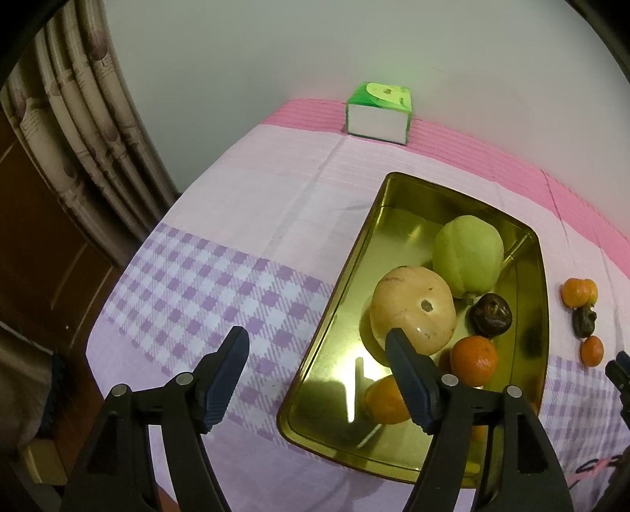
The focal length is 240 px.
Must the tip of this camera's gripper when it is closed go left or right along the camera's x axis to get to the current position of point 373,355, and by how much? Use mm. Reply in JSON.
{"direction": "right", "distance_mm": 44}

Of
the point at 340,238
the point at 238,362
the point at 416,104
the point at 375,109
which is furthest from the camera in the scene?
the point at 416,104

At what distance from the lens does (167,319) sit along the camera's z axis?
193 mm

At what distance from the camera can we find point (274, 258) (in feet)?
0.723

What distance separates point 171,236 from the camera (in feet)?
0.803

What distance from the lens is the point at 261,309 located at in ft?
0.640

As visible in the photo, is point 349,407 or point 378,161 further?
point 378,161

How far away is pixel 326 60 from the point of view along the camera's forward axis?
1.116ft

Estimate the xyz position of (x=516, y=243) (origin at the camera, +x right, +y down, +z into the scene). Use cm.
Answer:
(21.8, -2.4, 19.4)

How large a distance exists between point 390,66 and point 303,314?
441 mm

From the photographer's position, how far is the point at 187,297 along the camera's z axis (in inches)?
8.03

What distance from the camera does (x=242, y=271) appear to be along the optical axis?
0.706 ft

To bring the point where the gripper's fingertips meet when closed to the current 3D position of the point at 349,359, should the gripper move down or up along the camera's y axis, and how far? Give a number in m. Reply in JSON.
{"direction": "down", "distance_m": 0.035}

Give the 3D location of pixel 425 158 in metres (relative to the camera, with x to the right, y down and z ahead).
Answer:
(0.161, -0.158, 0.303)

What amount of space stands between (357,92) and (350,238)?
0.859 feet

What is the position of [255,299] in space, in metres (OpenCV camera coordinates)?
(-0.051, 0.028, 0.199)

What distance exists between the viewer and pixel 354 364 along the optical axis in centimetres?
16.9

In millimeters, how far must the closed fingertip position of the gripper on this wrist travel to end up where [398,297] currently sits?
55

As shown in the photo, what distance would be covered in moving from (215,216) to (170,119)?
664 millimetres

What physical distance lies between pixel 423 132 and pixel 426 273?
12.95 inches

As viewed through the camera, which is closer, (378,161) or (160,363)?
(160,363)

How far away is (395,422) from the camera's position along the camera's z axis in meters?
0.126

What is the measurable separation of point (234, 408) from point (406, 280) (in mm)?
156

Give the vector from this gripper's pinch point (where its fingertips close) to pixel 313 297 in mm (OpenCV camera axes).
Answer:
(-2, -9, 68)

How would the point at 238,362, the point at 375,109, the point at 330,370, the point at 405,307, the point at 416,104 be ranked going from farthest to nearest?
the point at 416,104, the point at 375,109, the point at 330,370, the point at 405,307, the point at 238,362

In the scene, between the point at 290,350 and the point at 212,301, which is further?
the point at 212,301

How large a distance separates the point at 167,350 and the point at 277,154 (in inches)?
11.08
